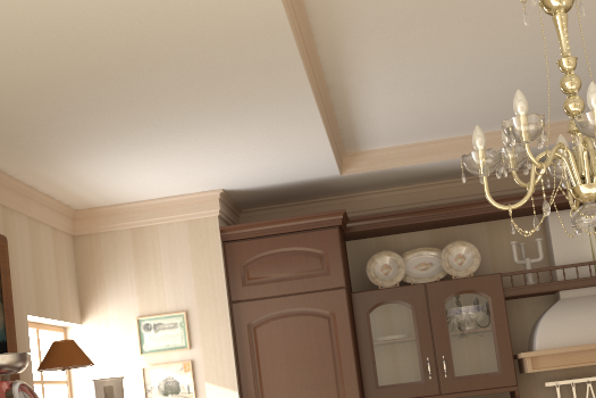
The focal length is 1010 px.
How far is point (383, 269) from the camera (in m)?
5.497
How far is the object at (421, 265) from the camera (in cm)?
556.2
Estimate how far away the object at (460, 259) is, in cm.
548.2
